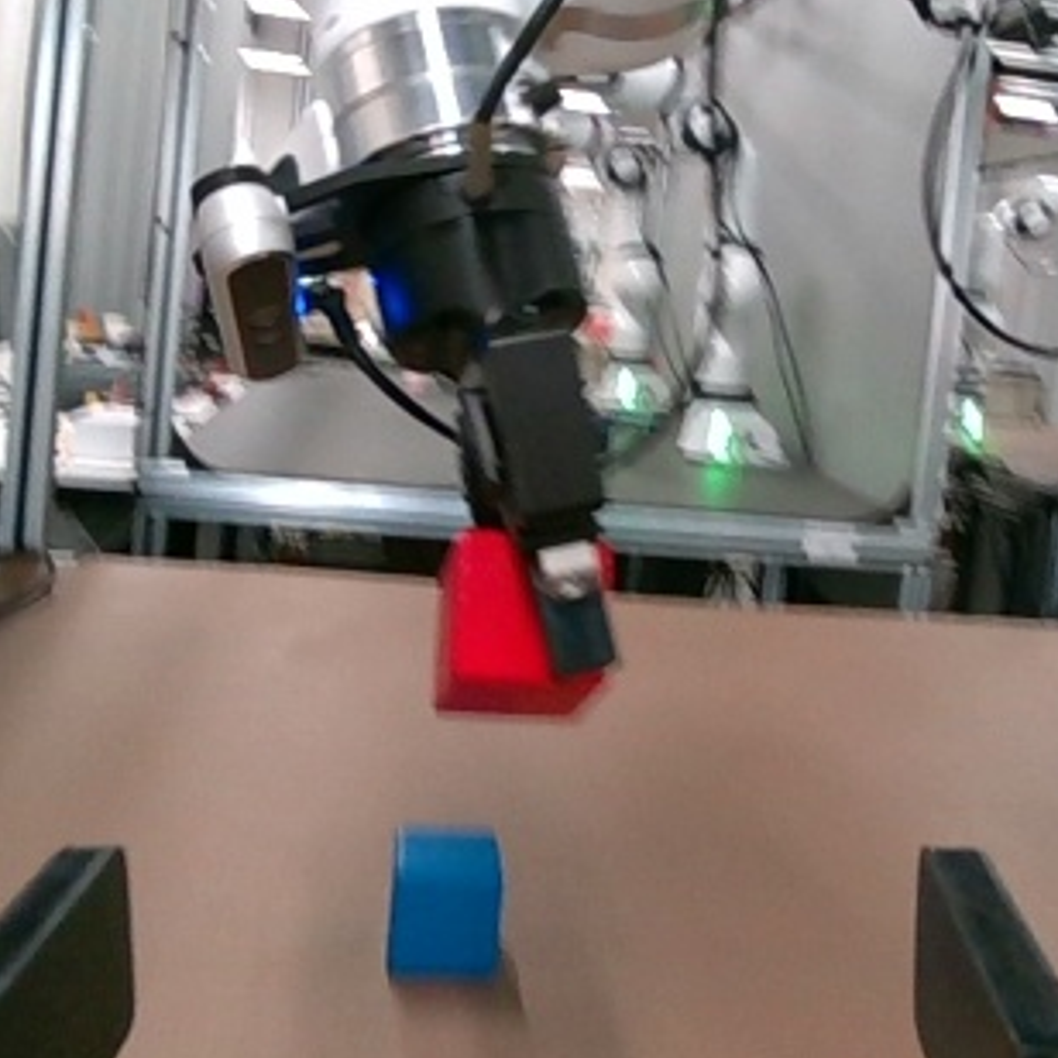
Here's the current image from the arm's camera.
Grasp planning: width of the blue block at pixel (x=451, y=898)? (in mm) 51 mm
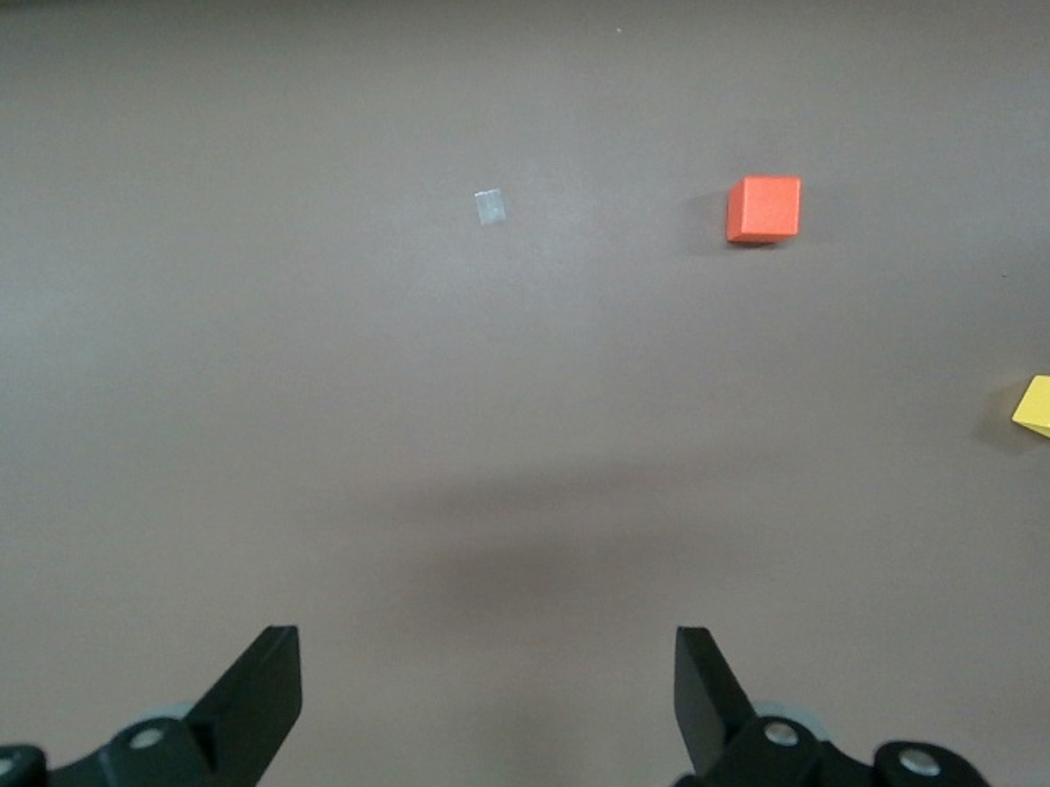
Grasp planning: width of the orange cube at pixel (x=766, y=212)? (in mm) 60 mm
